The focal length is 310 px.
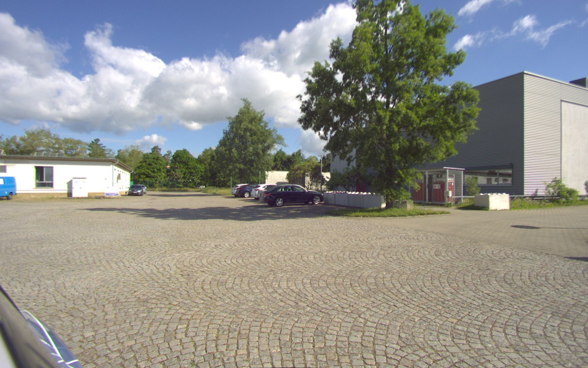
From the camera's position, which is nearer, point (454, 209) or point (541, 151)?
point (454, 209)

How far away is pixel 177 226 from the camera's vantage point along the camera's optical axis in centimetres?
1047

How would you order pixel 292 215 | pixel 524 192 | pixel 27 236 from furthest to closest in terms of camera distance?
pixel 524 192
pixel 292 215
pixel 27 236

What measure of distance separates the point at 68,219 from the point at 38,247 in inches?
295

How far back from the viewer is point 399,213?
13.3 meters

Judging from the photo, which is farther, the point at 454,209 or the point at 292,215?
the point at 454,209

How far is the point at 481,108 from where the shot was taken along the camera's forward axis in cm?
1314

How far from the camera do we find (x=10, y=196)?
2873 centimetres

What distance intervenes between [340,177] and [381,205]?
13955mm

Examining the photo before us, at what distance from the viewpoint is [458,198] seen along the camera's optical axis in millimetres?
18674

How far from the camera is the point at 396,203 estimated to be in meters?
16.7

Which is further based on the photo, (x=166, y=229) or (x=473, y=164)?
(x=473, y=164)

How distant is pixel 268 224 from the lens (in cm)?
1101

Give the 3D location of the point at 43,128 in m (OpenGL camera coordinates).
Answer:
(-60.81, 13.15, -75.72)

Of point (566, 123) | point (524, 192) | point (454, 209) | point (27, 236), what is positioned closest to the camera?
point (27, 236)

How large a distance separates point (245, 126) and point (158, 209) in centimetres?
2042

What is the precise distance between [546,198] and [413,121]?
47.7 ft

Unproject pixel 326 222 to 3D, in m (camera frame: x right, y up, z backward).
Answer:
(1.39, -1.43, -11.51)

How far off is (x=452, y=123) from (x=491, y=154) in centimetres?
1199

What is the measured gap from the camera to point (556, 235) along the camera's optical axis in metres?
7.93

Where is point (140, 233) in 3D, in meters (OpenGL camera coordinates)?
(-4.30, -1.40, -8.82)

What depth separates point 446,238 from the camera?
25.9 feet

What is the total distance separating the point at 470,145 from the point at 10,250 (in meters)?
26.8
